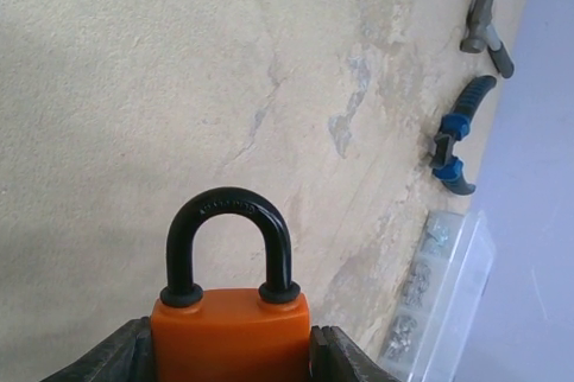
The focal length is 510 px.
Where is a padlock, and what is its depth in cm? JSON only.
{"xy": [232, 332], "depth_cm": 12.7}
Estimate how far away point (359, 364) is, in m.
0.11
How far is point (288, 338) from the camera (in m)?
0.13
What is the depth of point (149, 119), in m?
0.18
